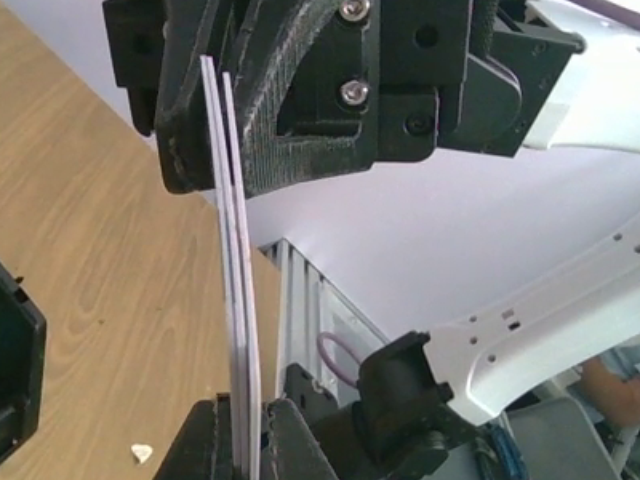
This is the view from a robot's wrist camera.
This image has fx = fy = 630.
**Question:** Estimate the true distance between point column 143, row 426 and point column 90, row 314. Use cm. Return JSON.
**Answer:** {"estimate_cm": 8.5}

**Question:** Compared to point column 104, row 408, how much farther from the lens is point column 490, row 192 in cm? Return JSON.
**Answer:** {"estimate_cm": 36.0}

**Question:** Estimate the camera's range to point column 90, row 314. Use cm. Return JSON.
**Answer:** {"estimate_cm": 42.6}

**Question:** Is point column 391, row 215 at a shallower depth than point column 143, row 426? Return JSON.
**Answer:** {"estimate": false}

